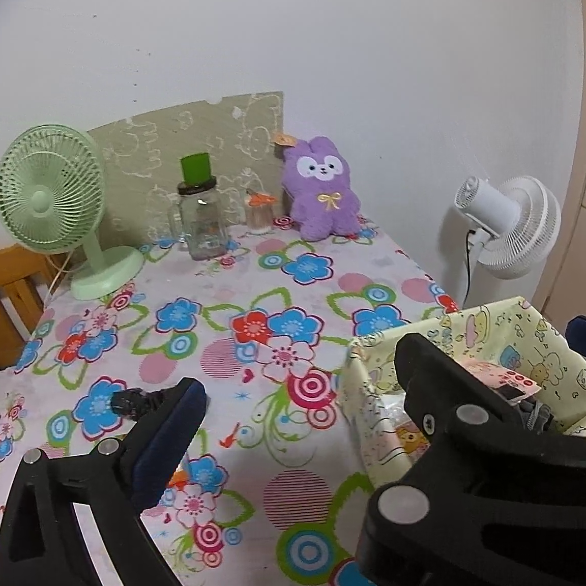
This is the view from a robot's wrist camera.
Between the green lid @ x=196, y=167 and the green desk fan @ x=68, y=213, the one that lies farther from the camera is the green lid.
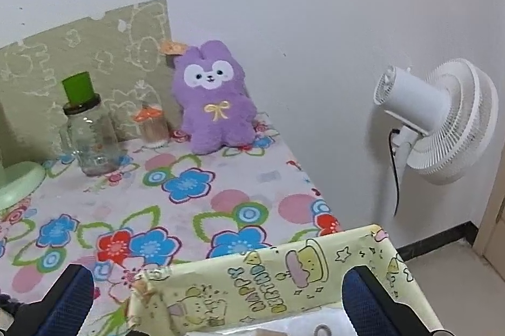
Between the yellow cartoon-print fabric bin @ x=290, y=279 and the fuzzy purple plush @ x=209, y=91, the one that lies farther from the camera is the fuzzy purple plush.
